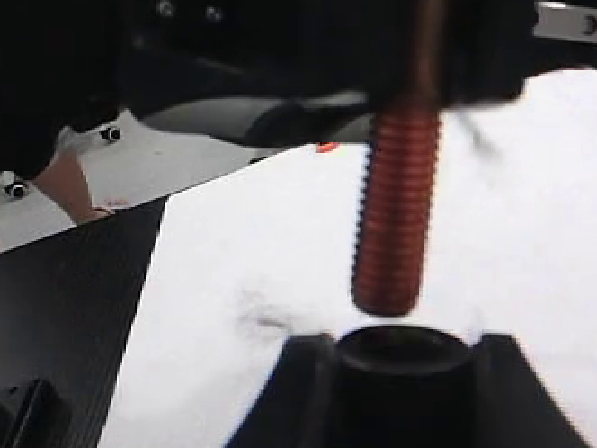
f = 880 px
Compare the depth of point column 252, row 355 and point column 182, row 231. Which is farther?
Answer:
point column 182, row 231
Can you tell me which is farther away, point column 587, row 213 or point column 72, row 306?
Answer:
point column 72, row 306
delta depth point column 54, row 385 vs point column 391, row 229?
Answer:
0.392 meters
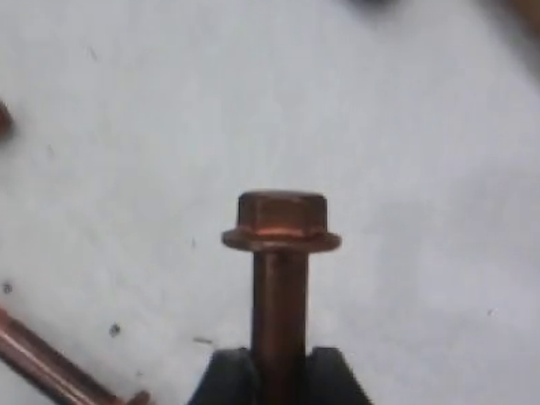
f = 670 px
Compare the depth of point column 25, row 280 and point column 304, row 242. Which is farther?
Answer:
point column 25, row 280
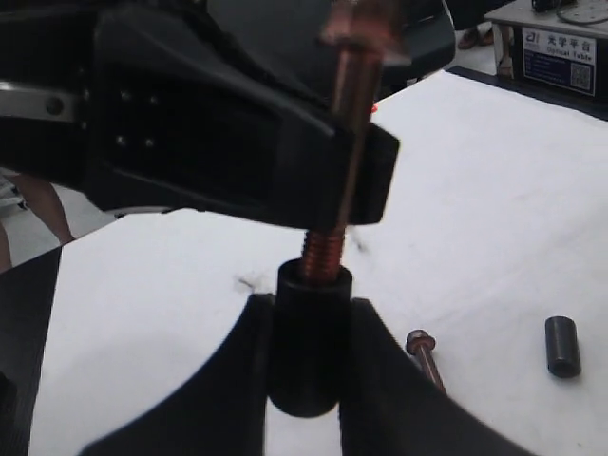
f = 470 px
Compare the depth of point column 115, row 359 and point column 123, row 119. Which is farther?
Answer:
point column 115, row 359
